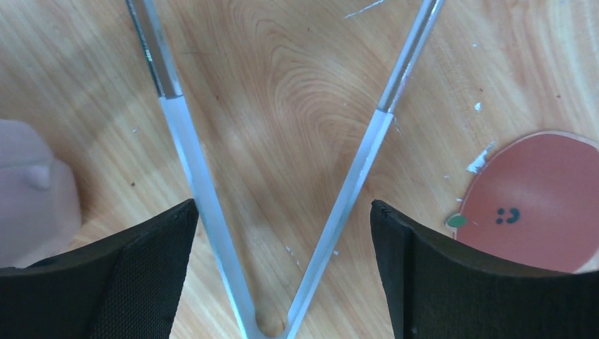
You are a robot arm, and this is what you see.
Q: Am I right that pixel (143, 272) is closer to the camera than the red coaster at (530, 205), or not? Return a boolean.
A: True
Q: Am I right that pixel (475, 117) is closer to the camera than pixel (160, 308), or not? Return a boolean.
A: False
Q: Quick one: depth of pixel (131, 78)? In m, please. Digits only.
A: 0.148
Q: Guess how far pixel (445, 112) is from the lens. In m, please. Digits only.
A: 0.148
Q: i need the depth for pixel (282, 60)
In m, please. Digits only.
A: 0.144
